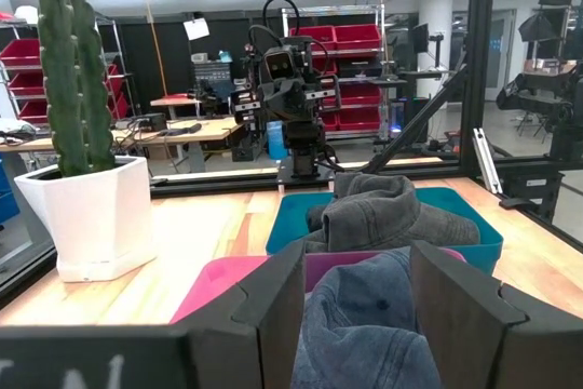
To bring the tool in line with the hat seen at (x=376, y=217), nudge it right.
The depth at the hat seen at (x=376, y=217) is 36.9 cm.
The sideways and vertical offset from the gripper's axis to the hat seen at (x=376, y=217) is 4.0 cm right and 9.0 cm down.
